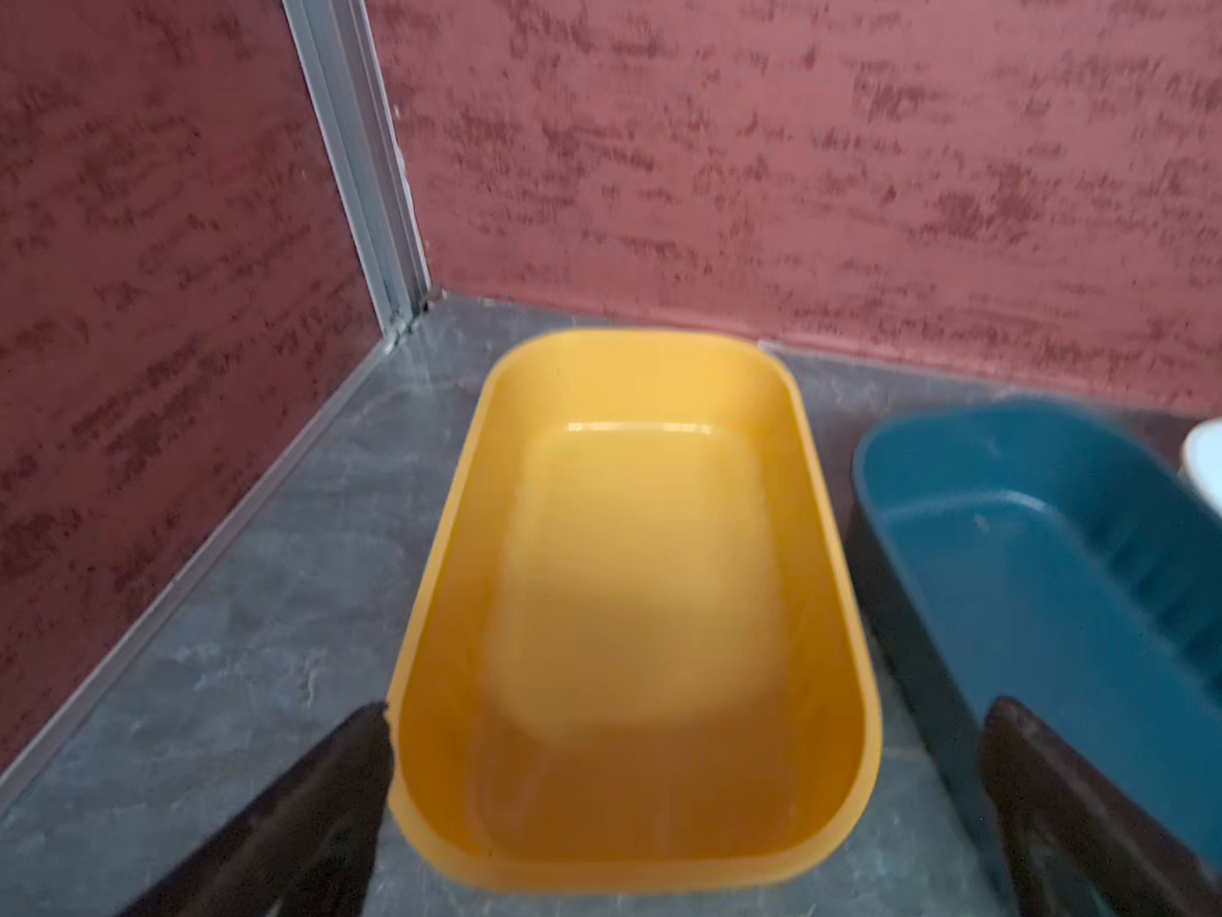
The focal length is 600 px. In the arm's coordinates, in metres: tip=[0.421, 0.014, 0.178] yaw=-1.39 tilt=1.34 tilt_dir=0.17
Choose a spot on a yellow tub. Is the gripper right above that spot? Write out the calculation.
Yellow tub: at (636, 705)
Where the gripper would land: (656, 911)
Gap right in the image ≈ -0.008 m
Gap up in the image ≈ 0.078 m
Image right, in the arm's axes = (cos(yaw), sin(yaw)) = (cos(-1.39), sin(-1.39)) = (0.180, -0.984)
Image up, in the arm's axes = (-sin(yaw), cos(yaw)) = (0.984, 0.180)
Move = gap right × image right + gap up × image up = -0.008 × (0.180, -0.984) + 0.078 × (0.984, 0.180) = (0.075, 0.022) m
Target = tip + move = (0.421, 0.014) + (0.075, 0.022) = (0.496, 0.036) m
Length of the move = √(0.075² + 0.022²) = 0.078 m
Lined up (within 0.02 m)? 0.078 ≥ 0.02, so no
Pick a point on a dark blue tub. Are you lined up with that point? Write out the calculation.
Dark blue tub: at (1053, 580)
Where the gripper would land: (656, 911)
Gap right in the image ≈ 0.210 m
Gap up in the image ≈ 0.141 m
Image right, in the arm's axes = (cos(yaw), sin(yaw)) = (cos(-1.39), sin(-1.39)) = (0.180, -0.984)
Image up, in the arm's axes = (-sin(yaw), cos(yaw)) = (0.984, 0.180)
Move = gap right × image right + gap up × image up = 0.210 × (0.180, -0.984) + 0.141 × (0.984, 0.180) = (0.177, -0.181) m
Target = tip + move = (0.421, 0.014) + (0.177, -0.181) = (0.598, -0.167) m
Length of the move = √(0.177² + (-0.181)²) = 0.253 m
Lined up (within 0.02 m)? 0.253 ≥ 0.02, so no
